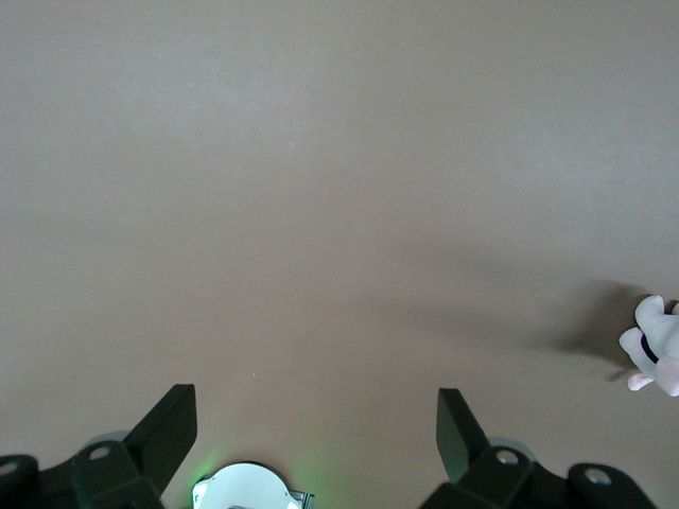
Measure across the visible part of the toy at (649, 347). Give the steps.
True size: about 12.0 cm
Edge pixels: (649, 297), (649, 382)
Size in pixels = 382 - 297 = 85 px
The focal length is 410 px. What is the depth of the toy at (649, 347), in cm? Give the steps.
Distance = focal length * true size / size in pixels = 410 * 12.0 / 85 = 57.9 cm
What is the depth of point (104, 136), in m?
0.561
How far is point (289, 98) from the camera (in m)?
0.539
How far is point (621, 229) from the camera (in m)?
0.558
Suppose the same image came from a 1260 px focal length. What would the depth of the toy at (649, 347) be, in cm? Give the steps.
Distance = focal length * true size / size in pixels = 1260 * 12.0 / 85 = 177.9 cm
